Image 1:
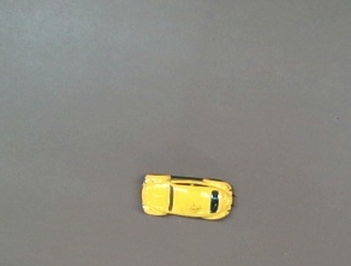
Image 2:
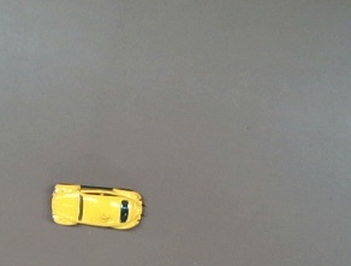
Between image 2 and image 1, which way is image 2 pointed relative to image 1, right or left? Right
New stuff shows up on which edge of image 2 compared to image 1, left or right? Right
